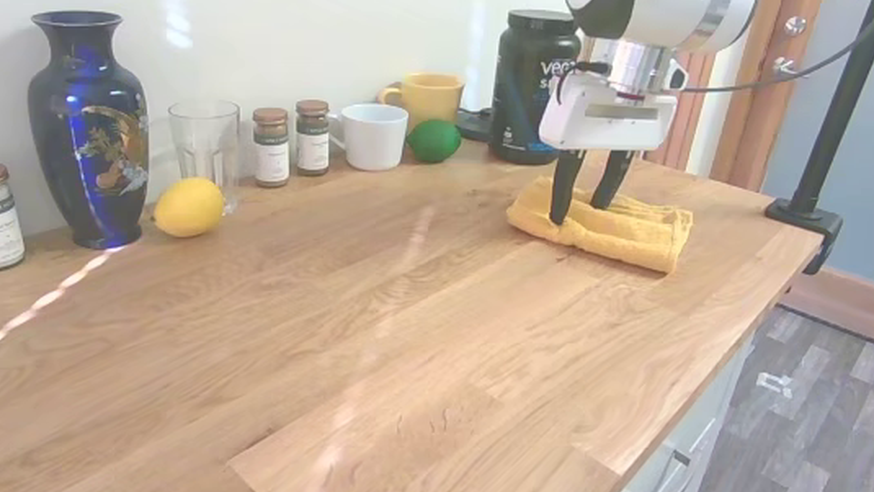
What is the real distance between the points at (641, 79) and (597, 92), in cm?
5.0
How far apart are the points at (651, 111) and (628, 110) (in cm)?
4.5
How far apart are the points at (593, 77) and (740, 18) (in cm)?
15.4
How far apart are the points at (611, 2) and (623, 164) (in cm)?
27.1
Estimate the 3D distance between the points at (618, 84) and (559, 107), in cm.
8.0
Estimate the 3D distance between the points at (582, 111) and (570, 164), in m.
0.071
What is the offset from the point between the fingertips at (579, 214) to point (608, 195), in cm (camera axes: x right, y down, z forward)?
3.6, -2.5, -0.2
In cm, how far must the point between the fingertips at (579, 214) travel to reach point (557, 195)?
5.0
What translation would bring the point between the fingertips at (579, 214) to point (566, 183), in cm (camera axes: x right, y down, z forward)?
-2.9, -3.7, -4.3
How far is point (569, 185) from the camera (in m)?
0.754
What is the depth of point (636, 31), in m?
0.599
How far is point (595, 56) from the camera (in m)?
0.719
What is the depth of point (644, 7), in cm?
57.5
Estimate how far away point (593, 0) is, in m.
0.581
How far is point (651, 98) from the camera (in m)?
0.746
